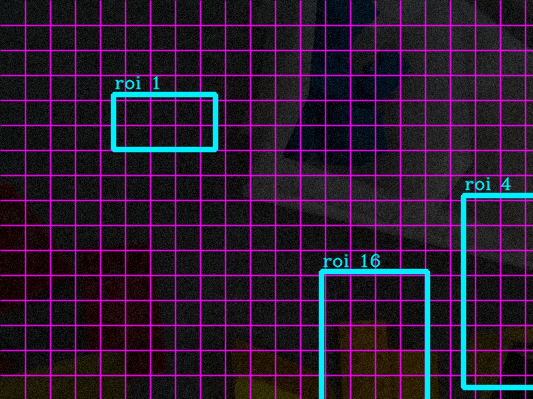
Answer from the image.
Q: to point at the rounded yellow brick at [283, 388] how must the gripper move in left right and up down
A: Left 14 millimeters, down 86 millimeters.
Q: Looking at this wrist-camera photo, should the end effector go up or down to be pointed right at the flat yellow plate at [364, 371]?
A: Down.
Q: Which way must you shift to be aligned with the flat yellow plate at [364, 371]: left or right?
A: Right.
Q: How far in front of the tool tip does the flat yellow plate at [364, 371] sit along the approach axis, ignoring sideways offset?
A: 112 millimeters.
